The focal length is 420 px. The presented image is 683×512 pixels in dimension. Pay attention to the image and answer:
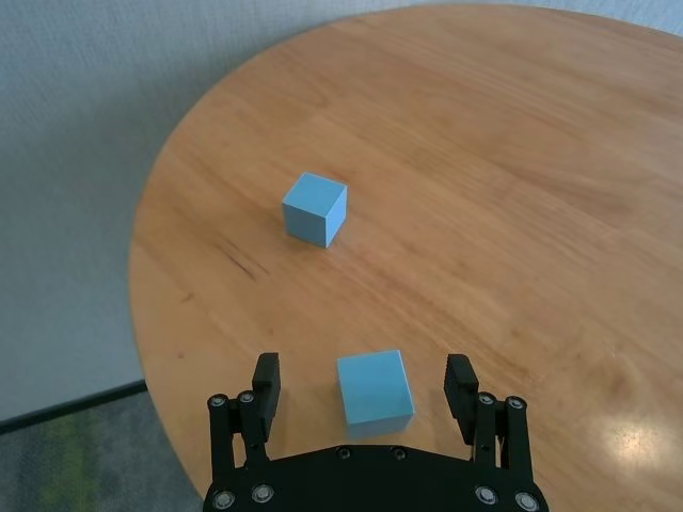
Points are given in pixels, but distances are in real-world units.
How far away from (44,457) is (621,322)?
108.6 cm

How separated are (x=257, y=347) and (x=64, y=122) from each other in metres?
0.39

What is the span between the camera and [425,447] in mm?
199

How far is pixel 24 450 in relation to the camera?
890mm

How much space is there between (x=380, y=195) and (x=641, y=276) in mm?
173

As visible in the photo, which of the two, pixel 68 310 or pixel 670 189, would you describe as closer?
pixel 670 189

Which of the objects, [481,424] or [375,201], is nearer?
[481,424]

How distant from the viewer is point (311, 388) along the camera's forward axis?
0.21 metres

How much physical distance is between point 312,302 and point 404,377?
0.08m

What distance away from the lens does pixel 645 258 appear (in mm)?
266

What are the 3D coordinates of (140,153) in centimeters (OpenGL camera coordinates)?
(-24.2, 13.2, -51.3)

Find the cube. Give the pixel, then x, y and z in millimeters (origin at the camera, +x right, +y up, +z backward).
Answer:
(374, 390), at (17, -57, -184)

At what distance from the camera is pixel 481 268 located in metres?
0.26

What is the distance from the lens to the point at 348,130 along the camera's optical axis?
0.34 m

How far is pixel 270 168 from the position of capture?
316 mm

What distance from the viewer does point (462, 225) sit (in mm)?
282

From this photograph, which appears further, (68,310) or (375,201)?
(68,310)

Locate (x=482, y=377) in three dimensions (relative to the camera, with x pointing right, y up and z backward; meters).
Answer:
(0.077, -0.062, -0.220)
